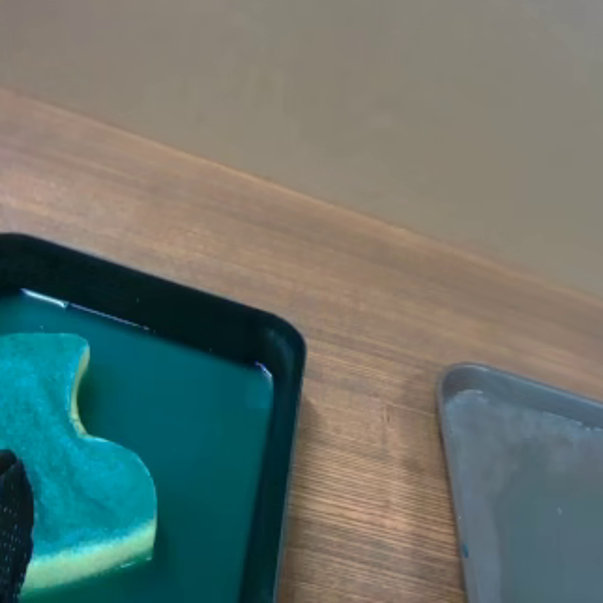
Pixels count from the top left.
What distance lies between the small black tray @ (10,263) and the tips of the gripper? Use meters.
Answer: roughly 0.301 meters
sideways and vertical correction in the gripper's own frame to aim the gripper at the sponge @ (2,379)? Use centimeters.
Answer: 14.0 centimeters to the left, then 8.2 centimeters down
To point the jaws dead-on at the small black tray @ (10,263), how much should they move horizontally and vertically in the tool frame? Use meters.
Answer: 0.179 meters to the left, then 0.073 meters down
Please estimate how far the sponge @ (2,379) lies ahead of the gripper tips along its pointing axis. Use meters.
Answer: roughly 0.137 meters
